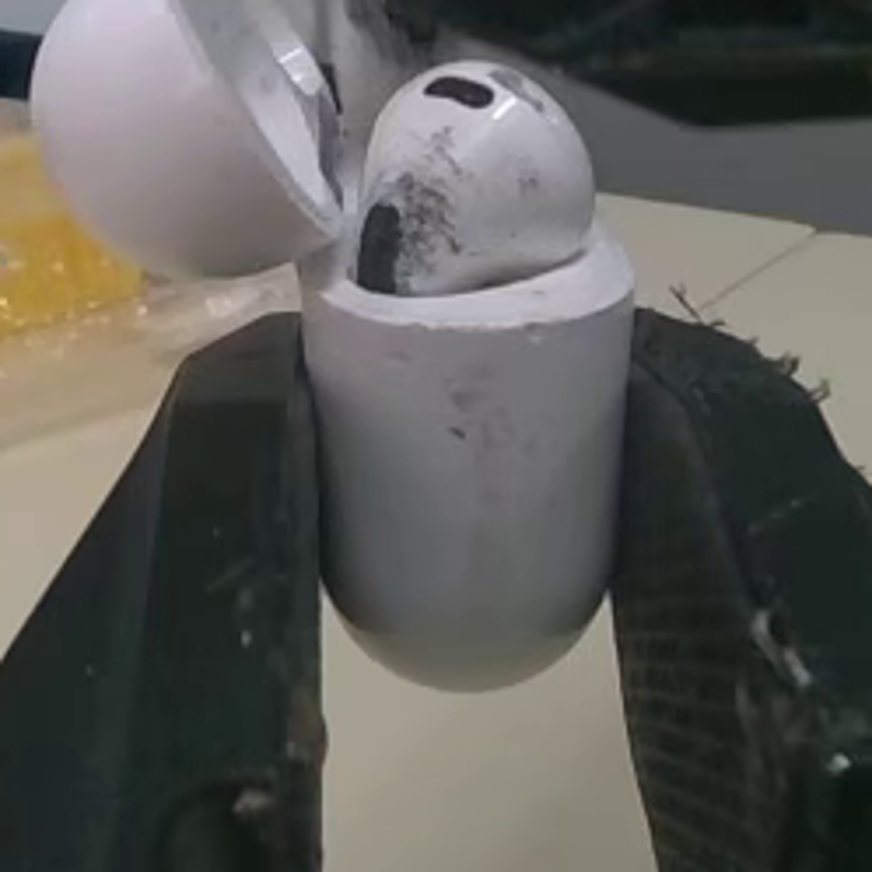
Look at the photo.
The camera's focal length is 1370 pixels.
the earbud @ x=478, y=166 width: 13 millimeters
